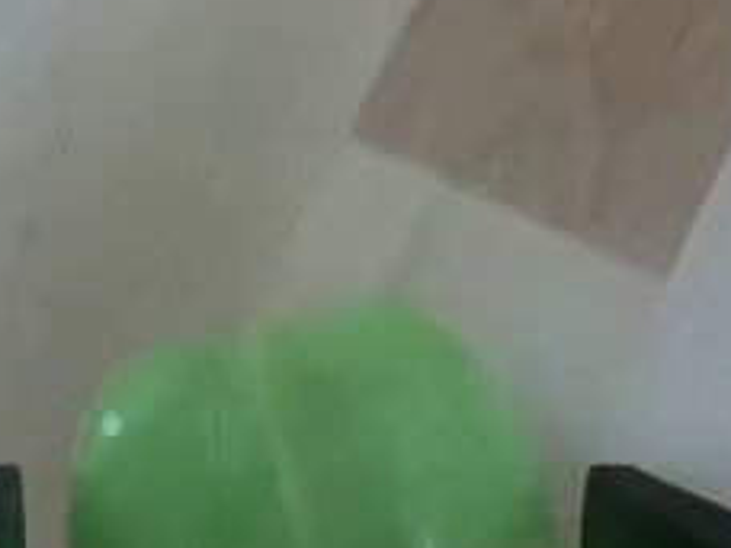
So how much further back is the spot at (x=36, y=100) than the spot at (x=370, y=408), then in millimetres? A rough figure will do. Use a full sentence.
The front-to-back separation from the spot at (x=370, y=408) back to the spot at (x=36, y=100) is 26 mm.
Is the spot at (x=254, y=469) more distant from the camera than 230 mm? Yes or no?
No.
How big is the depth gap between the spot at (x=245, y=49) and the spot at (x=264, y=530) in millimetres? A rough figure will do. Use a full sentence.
How much farther the spot at (x=245, y=49) is than the spot at (x=264, y=530) from the camera: 34 mm.
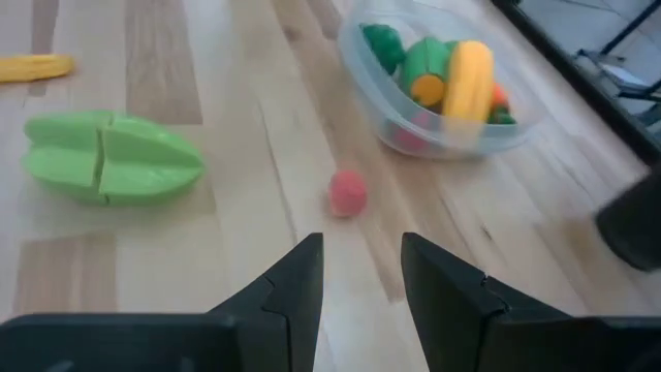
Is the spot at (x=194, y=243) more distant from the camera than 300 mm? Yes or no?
No.
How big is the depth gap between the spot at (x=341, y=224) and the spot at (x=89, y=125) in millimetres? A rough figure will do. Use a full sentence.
How much farther the spot at (x=341, y=224) is than the spot at (x=89, y=125) from the camera: 63 mm.
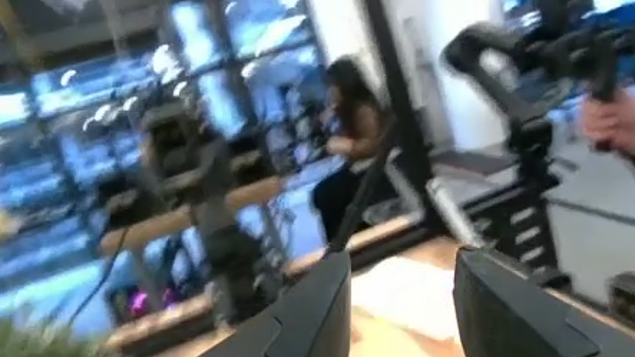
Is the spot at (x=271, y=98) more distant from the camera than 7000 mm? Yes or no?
No.
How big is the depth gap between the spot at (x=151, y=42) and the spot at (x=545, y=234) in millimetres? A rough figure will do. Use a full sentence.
How much farther the spot at (x=151, y=42) is than the spot at (x=545, y=234) from the camera: 2742 mm.
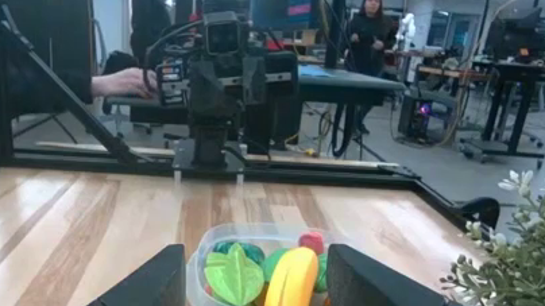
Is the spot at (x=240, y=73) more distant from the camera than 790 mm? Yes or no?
No.
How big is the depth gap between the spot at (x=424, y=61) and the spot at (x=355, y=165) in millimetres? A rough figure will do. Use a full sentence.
How much farther the spot at (x=424, y=61) is than the spot at (x=355, y=165) from the camera: 4350 mm.
